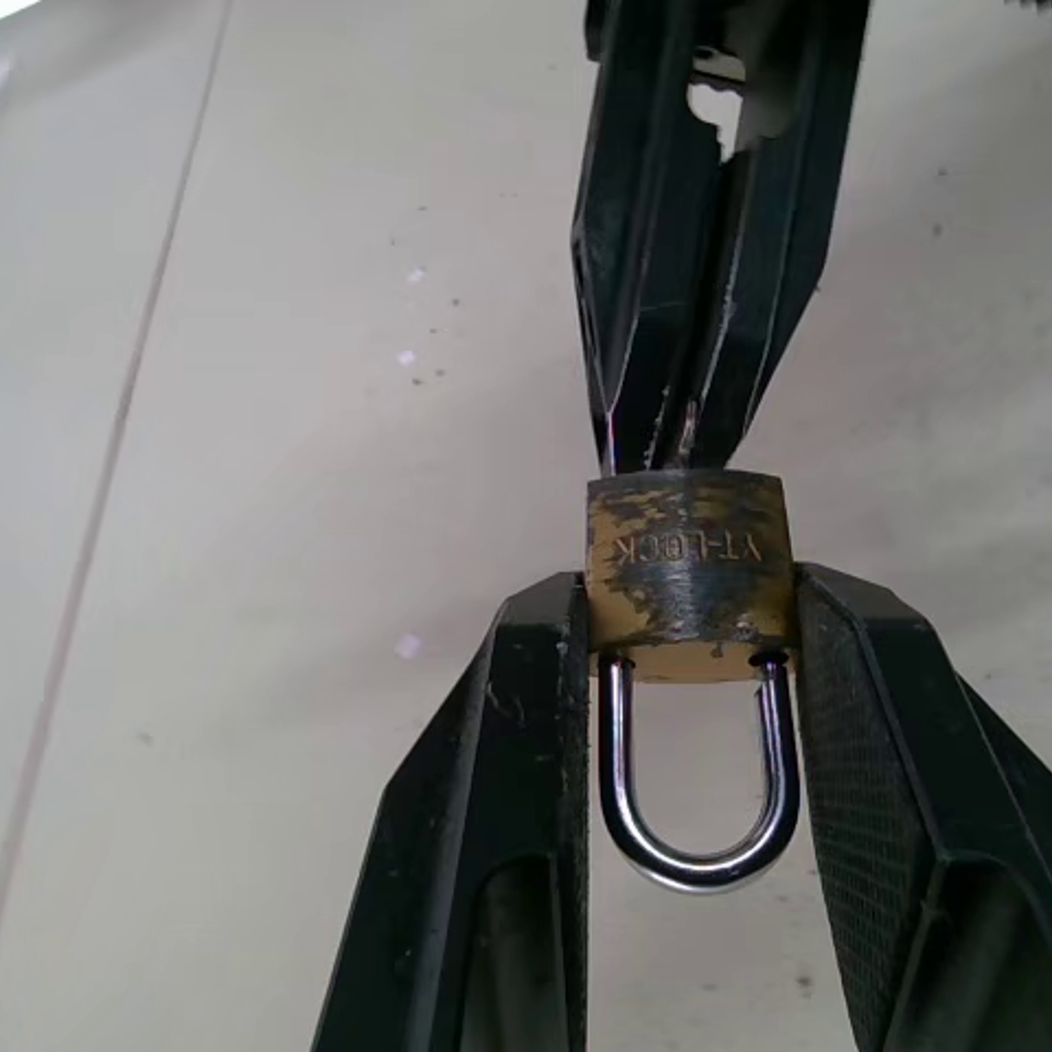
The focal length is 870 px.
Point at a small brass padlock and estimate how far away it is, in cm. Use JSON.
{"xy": [689, 568], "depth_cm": 9.3}
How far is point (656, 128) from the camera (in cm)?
9.7
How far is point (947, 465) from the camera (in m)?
0.165
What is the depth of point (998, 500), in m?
0.159
